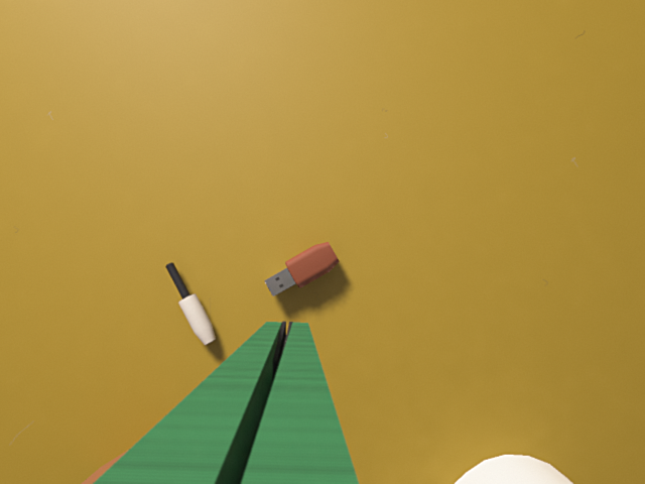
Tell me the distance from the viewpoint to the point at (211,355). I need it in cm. 19.5
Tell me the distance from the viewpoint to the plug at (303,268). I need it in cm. 18.6
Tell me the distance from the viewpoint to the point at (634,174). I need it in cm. 19.3
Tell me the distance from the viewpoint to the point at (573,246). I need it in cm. 19.2
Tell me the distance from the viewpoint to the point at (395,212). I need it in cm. 19.6
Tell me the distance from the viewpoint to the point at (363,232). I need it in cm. 19.6
